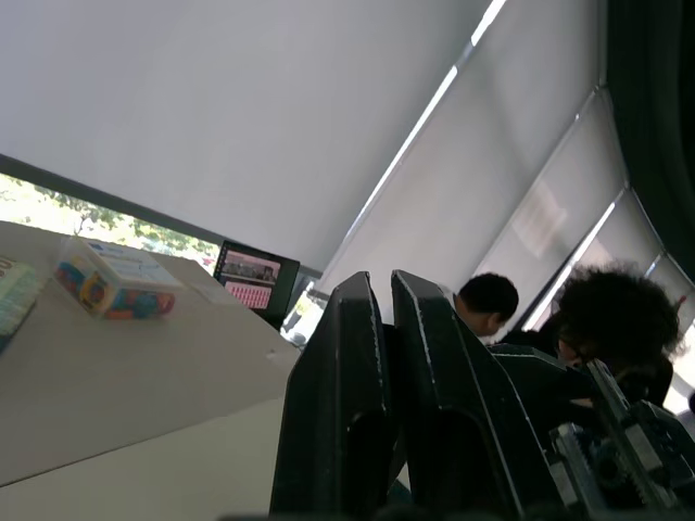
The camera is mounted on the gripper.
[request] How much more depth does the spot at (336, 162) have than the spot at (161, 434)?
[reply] roughly 89.2 cm
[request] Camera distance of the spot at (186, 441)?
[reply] roughly 38.9 cm
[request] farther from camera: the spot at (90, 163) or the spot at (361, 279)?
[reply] the spot at (90, 163)
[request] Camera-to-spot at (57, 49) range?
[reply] roughly 63.9 cm
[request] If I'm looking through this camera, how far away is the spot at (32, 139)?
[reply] roughly 64.8 cm
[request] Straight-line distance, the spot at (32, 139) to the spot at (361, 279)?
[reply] roughly 76.8 cm
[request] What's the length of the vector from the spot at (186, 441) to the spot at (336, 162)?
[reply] roughly 99.7 cm
